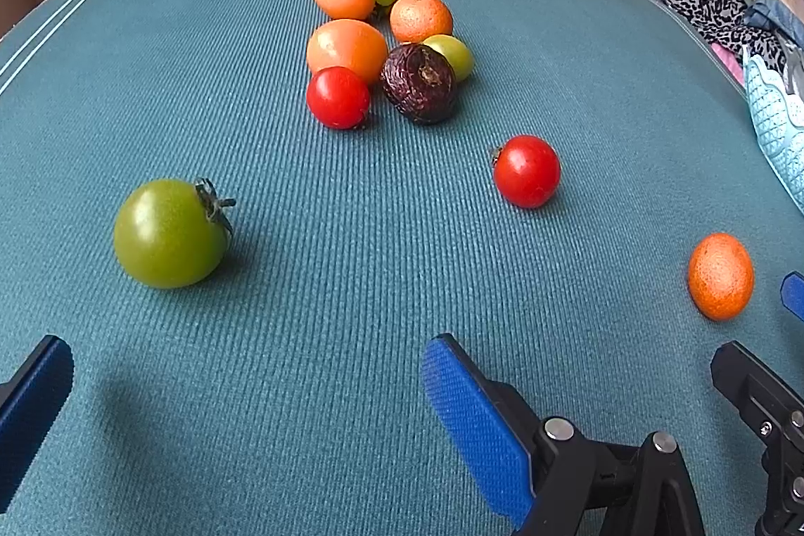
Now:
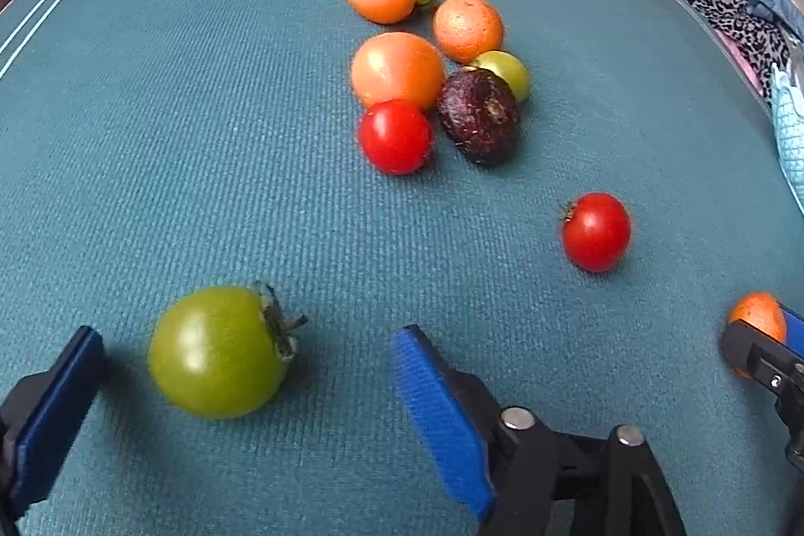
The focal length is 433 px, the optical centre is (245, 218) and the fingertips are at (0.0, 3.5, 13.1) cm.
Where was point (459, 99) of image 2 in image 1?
[394, 67]
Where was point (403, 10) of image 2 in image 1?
[364, 9]
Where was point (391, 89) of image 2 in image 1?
[336, 61]
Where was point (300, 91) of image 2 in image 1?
[267, 72]
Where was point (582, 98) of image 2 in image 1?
[531, 78]
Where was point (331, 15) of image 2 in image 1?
[303, 16]
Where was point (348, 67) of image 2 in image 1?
[306, 50]
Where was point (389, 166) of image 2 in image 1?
[330, 120]
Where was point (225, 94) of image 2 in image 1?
[205, 76]
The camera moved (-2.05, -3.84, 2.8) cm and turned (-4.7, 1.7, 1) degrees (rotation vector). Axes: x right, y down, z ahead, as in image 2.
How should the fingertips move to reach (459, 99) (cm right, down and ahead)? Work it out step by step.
Same point in image 1: (394, 67)
Lens distortion: too large to triangulate
Depth ≈ 14.4 cm
Right of the camera ≈ 8.1 cm
Down from the camera ≈ -4.5 cm
Offset = (right, down, depth) − fingertips = (8.1, -4.5, 14.4) − (0.0, 3.5, 13.1) = (8.1, -8.0, 1.3) cm
Between the fingers? no
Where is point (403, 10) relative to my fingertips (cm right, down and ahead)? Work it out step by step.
Same point in image 1: (364, 9)
Lens distortion: too large to triangulate
Depth ≈ 20.0 cm
Right of the camera ≈ 8.4 cm
Down from the camera ≈ -11.1 cm
Offset = (right, down, depth) − fingertips = (8.4, -11.1, 20.0) − (0.0, 3.5, 13.1) = (8.4, -14.6, 6.9) cm
Between the fingers? no
